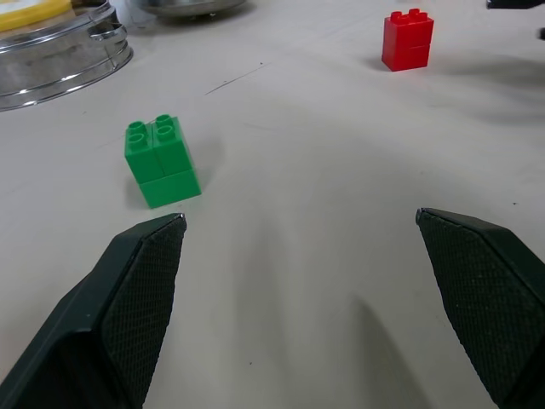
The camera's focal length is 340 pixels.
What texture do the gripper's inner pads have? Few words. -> Fine grid of small bumps
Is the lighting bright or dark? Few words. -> Fairly bright, with soft shadows
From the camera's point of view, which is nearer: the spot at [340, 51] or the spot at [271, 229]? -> spot at [271, 229]
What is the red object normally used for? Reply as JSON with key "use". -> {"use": "building toy structures"}
